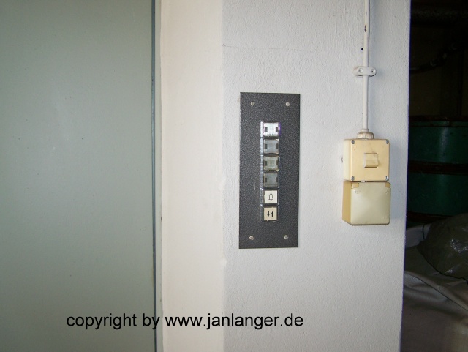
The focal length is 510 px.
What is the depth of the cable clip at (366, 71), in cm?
82.9
